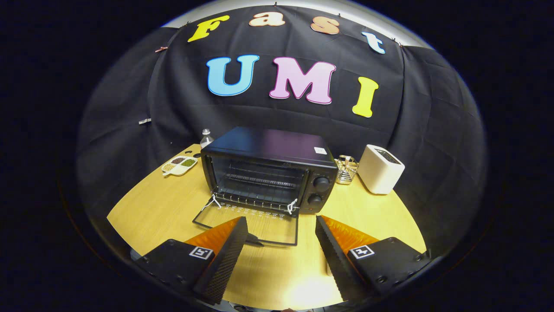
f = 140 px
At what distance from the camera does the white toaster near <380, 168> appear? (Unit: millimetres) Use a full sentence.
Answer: Relative to the camera, the white toaster near <380, 168> sits at a depth of 427 mm.
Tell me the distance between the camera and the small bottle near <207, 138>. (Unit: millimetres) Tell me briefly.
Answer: The depth of the small bottle near <207, 138> is 455 mm.
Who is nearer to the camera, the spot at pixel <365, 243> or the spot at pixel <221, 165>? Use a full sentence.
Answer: Weighing the spot at pixel <365, 243> against the spot at pixel <221, 165> for camera distance, the nearer is the spot at pixel <365, 243>.
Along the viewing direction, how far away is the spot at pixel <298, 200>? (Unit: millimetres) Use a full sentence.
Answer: The distance between the lens and the spot at pixel <298, 200> is 353 mm.
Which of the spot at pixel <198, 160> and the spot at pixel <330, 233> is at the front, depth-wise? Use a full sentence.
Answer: Weighing the spot at pixel <198, 160> against the spot at pixel <330, 233> for camera distance, the nearer is the spot at pixel <330, 233>.
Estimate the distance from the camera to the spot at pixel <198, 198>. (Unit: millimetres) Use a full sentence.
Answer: In camera coordinates, the spot at pixel <198, 198> has a depth of 378 mm.
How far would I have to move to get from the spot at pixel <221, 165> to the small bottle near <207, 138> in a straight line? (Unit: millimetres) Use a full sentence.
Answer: A straight line from the spot at pixel <221, 165> to the small bottle near <207, 138> would be 161 mm long.
